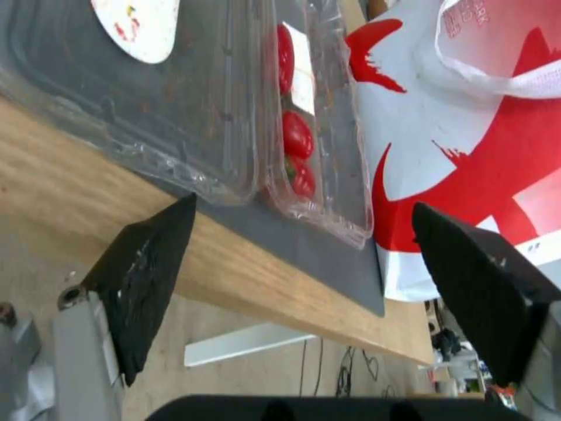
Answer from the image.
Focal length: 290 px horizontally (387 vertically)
Input: Camera-to-point at x=222, y=171 range? Round it.
Output: The camera is 14 centimeters from the point at x=222, y=171.
Input: What's the distance to the point at x=247, y=366 from the camera position? Round it.
Output: Close to 113 centimeters.
Input: I'd like to know which is nearer the camera: the point at x=401, y=370 or the point at x=148, y=107.
Output: The closer one is the point at x=148, y=107.
Input: I need the depth offset of the point at x=433, y=179 relative to the point at x=85, y=103, please. Round it.
Output: The point at x=433, y=179 sits 19 centimeters further back.
